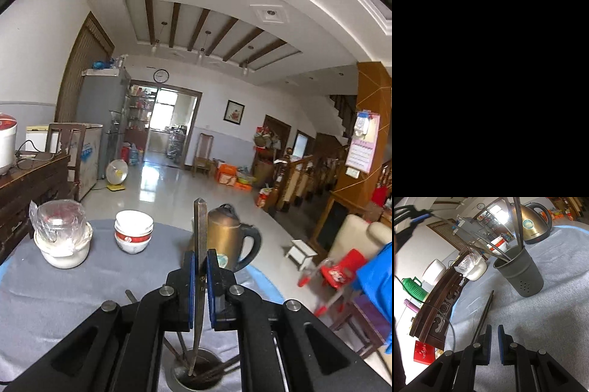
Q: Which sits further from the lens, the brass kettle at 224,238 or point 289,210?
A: point 289,210
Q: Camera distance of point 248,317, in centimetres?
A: 6 cm
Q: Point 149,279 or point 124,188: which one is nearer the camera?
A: point 149,279
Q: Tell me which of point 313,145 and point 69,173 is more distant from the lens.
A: point 313,145
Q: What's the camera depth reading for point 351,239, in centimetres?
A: 124 cm
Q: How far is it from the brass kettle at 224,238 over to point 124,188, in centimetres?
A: 247 cm
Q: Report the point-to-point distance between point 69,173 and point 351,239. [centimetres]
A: 257 cm
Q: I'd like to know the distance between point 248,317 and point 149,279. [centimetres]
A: 47 cm
